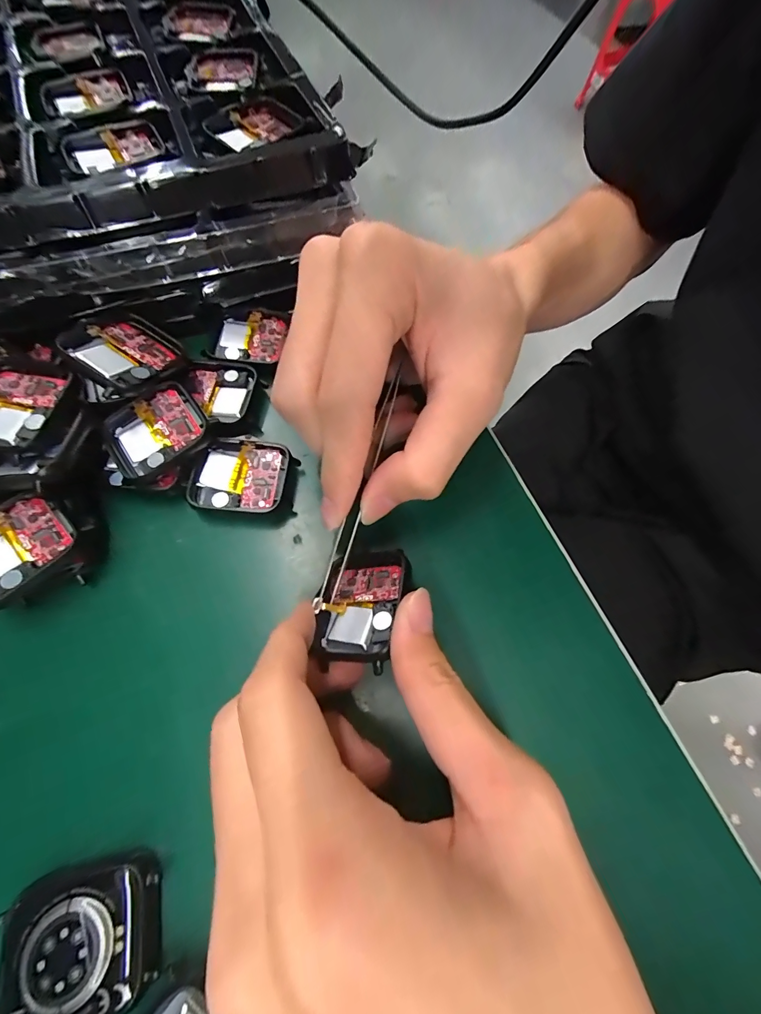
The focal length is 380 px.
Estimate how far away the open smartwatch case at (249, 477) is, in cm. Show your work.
Opposite edges: (188, 479), (295, 478)
Physical size ≈ 4.9 cm
Size in pixels = √((295 - 188)² + (479 - 478)²) = 107 px
Distance = focal length · physical size / size in pixels = 380 · 4.9 / 107 = 17.4 cm
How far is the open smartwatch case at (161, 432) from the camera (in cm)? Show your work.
Opposite edges: (111, 458), (197, 404)
Physical size ≈ 4.6 cm
Size in pixels = √((197 - 111)² + (458 - 404)²) = 102 px
Distance = focal length · physical size / size in pixels = 380 · 4.6 / 102 = 17.1 cm
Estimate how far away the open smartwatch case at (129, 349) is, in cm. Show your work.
Opposite edges: (56, 340), (186, 362)
Physical size ≈ 6.0 cm
Size in pixels = √((186 - 56)² + (362 - 340)²) = 132 px
Distance = focal length · physical size / size in pixels = 380 · 6.0 / 132 = 17.3 cm
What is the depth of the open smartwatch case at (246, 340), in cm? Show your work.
Opposite edges: (218, 337), (286, 337)
Physical size ≈ 3.7 cm
Size in pixels = 286 - 218 = 68 px
Distance = focal length · physical size / size in pixels = 380 · 3.7 / 68 = 20.7 cm
